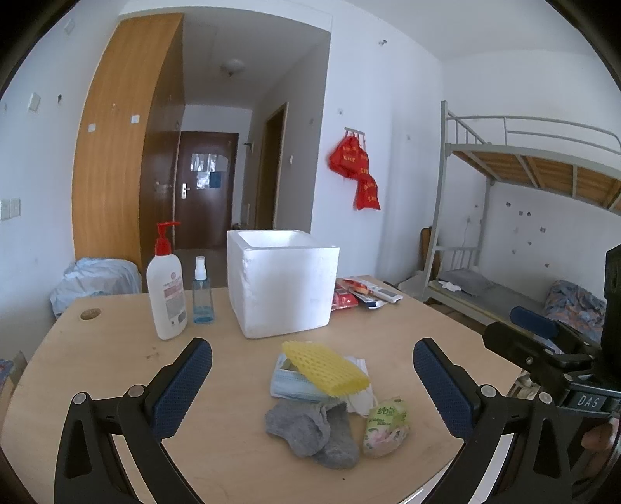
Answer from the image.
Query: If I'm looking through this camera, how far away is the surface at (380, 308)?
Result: 22 inches
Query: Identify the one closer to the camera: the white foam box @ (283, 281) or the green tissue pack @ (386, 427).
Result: the green tissue pack
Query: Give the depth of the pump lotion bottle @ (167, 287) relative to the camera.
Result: 13 inches
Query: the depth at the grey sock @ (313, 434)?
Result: 8 inches
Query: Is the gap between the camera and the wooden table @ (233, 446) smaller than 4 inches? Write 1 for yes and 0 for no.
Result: 0
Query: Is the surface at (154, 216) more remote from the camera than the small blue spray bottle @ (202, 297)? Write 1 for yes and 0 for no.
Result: 1
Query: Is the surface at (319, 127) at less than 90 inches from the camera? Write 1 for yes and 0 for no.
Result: 1
